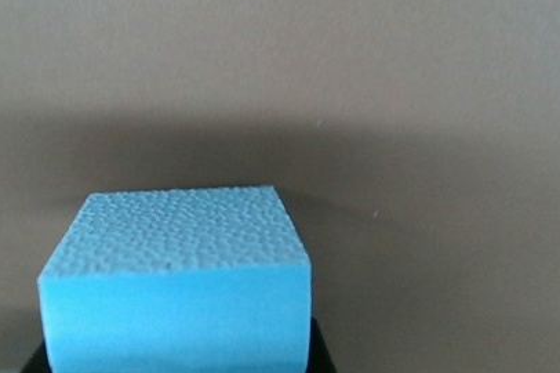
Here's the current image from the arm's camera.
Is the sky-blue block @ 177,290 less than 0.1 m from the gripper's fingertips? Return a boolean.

true

